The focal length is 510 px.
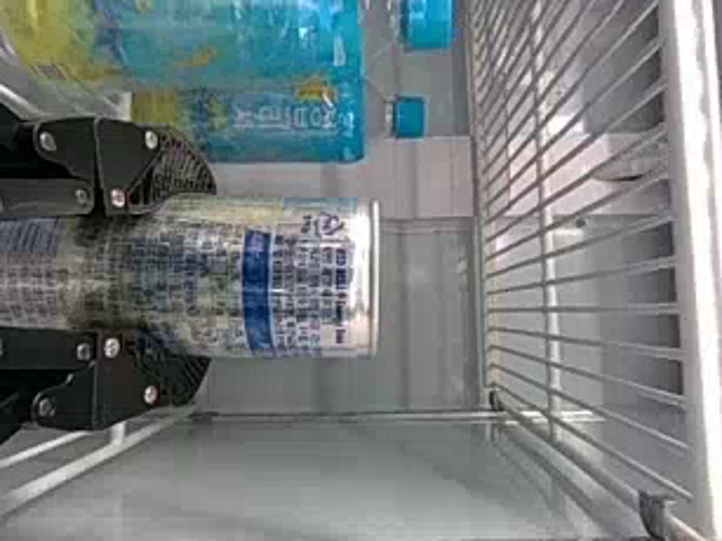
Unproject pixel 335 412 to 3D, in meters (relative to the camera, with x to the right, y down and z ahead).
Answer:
(-0.024, 0.136, 0.489)

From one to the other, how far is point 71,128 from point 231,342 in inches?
2.78

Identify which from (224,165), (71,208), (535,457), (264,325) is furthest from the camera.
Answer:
(224,165)

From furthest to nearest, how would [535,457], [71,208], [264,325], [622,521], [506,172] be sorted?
[506,172]
[535,457]
[622,521]
[264,325]
[71,208]

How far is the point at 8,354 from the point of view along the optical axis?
10.8 cm

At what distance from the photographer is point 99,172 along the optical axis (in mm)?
134

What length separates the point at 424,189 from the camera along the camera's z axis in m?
0.509

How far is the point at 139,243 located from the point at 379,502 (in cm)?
18.0

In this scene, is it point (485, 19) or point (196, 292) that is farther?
point (485, 19)

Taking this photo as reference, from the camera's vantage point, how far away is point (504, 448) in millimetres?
357

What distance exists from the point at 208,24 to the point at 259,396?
363 mm

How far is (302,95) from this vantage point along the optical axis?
0.351m

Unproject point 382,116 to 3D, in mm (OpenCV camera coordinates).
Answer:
(16, -112, 373)

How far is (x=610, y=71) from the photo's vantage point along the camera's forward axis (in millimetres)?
522

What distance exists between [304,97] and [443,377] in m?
0.298

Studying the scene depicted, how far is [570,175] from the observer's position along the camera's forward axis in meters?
0.500

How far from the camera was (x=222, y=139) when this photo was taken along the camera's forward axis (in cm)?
35.9

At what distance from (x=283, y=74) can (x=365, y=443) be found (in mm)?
265

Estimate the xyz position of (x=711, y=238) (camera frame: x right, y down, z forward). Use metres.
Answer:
(0.116, -0.010, 0.165)

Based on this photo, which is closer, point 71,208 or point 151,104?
point 71,208

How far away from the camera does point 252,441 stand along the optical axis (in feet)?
1.288

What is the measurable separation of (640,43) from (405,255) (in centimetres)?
33.2

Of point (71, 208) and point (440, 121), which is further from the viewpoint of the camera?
point (440, 121)
